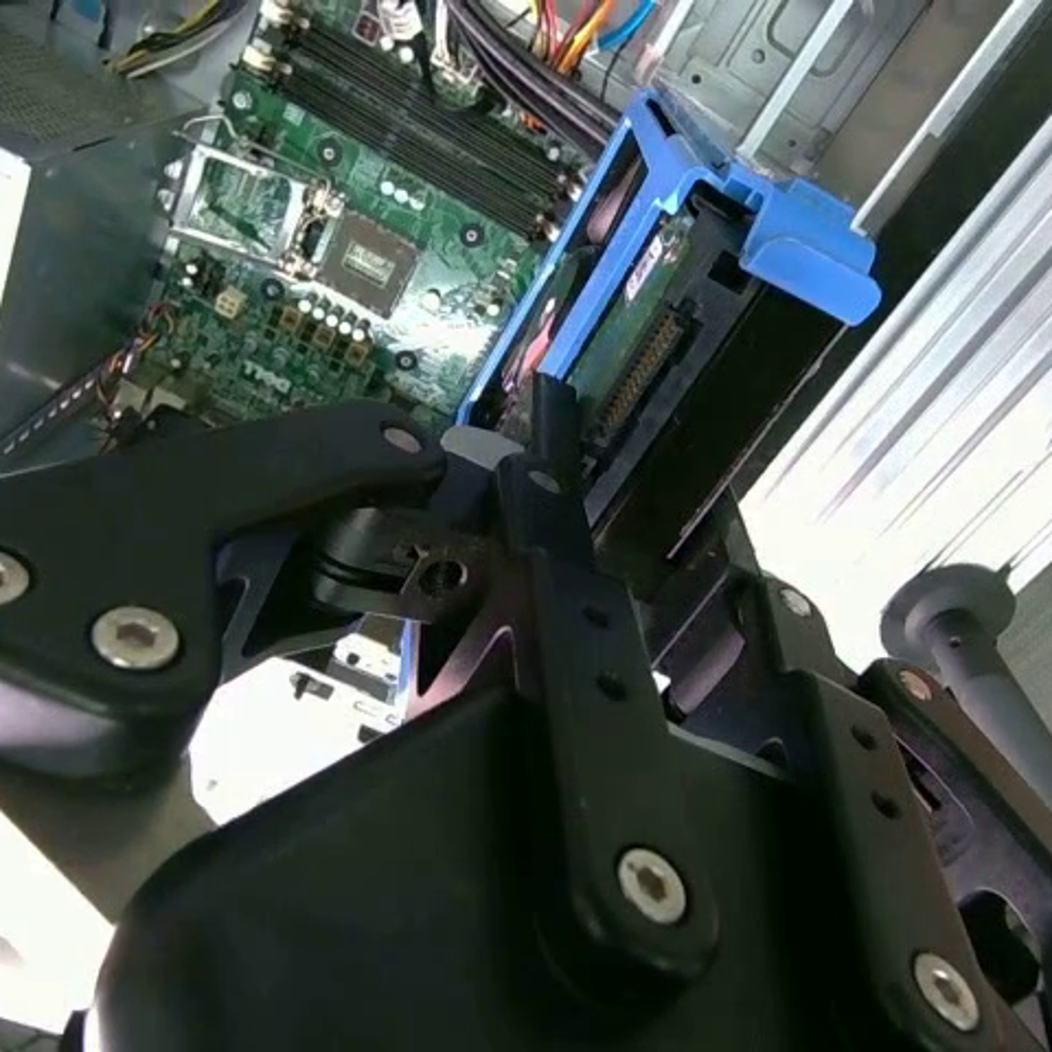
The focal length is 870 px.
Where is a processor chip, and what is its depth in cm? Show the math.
Position in the image: (371, 261)
Edge pixels: (328, 244), (407, 283)
Span in the image = √((407 - 328)² + (283 - 244)²) = 88 px
Real span ≈ 4.2 cm
Depth = focal length · real span / span in the image = 870 · 4.2 / 88 = 41.5 cm
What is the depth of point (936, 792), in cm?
10.6
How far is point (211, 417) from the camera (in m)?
0.47
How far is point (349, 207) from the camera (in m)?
0.41
